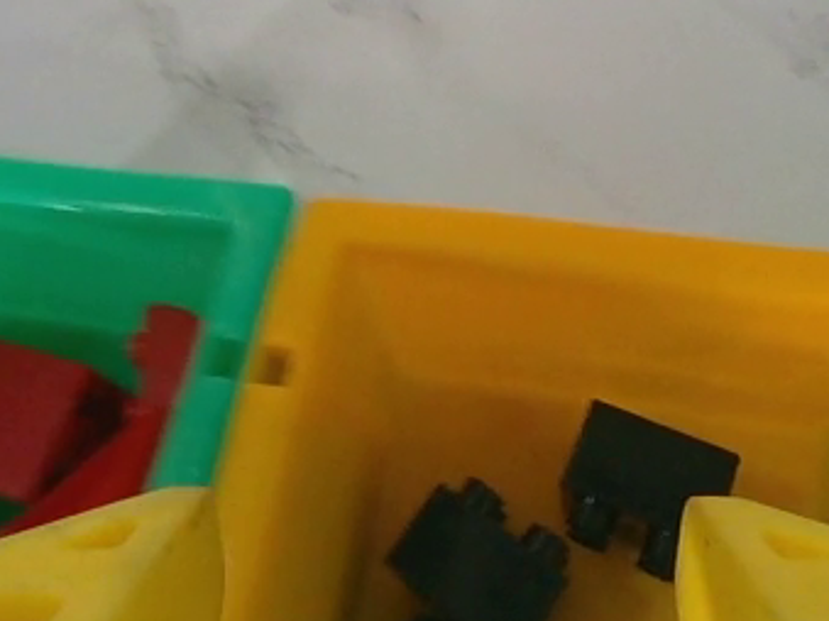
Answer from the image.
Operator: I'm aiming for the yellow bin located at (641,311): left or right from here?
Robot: Right, that's it.
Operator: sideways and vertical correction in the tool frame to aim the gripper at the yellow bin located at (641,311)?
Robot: It's 3.5 centimeters to the right and 2.6 centimeters down in the gripper's frame.
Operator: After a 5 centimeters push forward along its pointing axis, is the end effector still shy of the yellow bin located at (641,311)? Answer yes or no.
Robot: yes
